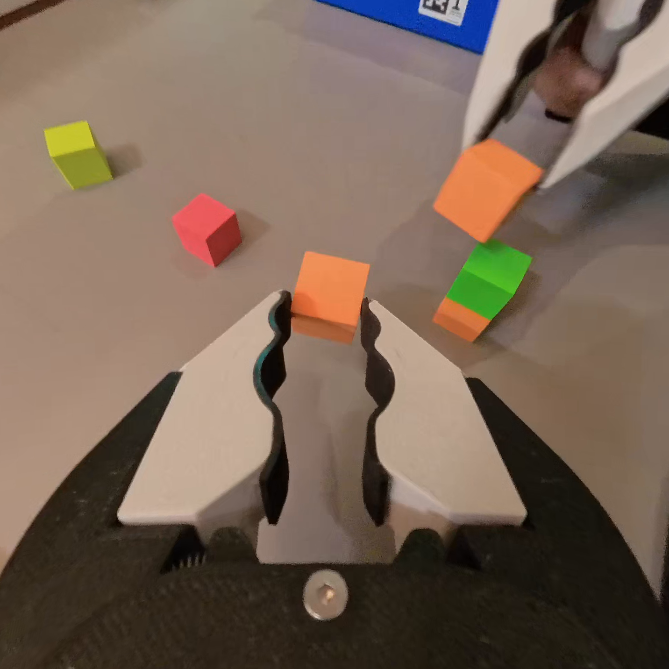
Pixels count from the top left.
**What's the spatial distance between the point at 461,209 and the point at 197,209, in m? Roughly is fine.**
Straight line: 0.14 m.

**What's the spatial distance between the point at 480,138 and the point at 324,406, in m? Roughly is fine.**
Straight line: 0.13 m.

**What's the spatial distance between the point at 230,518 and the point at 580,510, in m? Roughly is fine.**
Straight line: 0.06 m.

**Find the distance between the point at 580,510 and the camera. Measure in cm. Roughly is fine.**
6 cm from the camera.

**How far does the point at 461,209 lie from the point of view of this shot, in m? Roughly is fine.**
0.15 m.

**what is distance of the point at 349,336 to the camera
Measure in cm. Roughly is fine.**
Looks like 15 cm.

